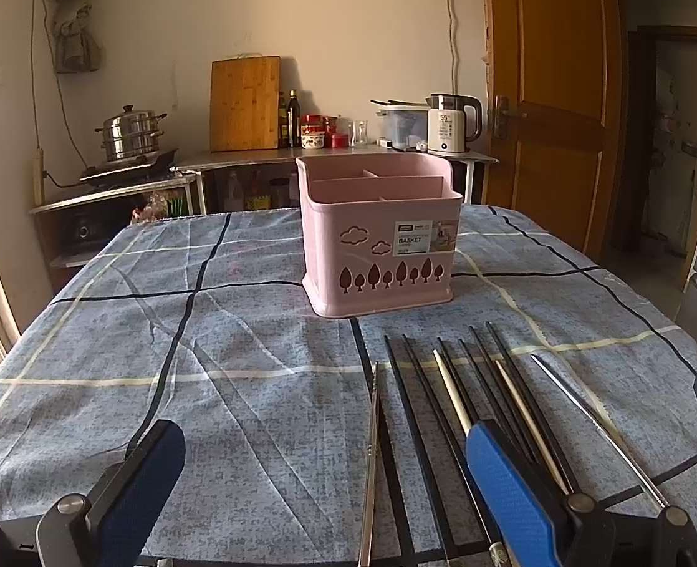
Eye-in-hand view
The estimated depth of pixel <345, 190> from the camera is thirty-six centimetres.
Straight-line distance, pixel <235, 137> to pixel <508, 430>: one hundred sixty-five centimetres.
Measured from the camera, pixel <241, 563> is fifteen centimetres away.
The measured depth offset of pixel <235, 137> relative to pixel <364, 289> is one hundred twenty-one centimetres.
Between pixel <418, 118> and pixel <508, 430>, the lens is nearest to pixel <508, 430>.
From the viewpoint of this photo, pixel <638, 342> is thirty-two centimetres away.
